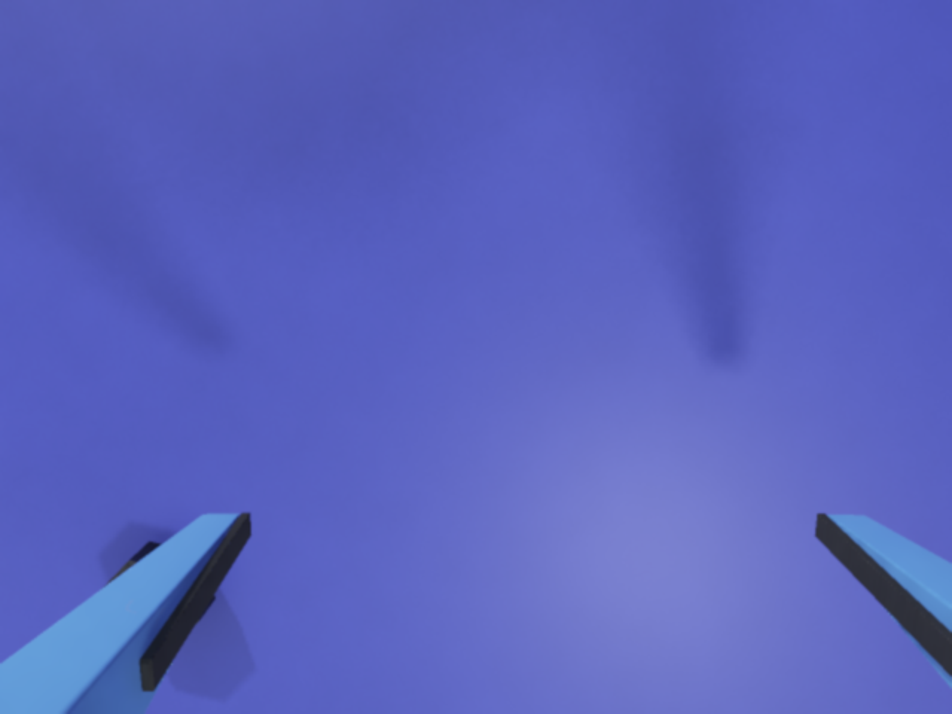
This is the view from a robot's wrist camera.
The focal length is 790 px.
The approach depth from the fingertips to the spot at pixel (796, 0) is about 4 centimetres.
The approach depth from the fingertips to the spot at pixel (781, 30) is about 4 centimetres.
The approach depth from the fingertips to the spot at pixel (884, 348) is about 4 centimetres.
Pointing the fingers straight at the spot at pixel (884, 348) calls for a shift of 7 centimetres to the right and 2 centimetres up.
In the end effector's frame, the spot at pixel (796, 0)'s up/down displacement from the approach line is 9 centimetres up.
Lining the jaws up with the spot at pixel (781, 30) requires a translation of 5 centimetres to the right and 8 centimetres up.
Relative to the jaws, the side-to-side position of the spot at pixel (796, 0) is 5 centimetres to the right.
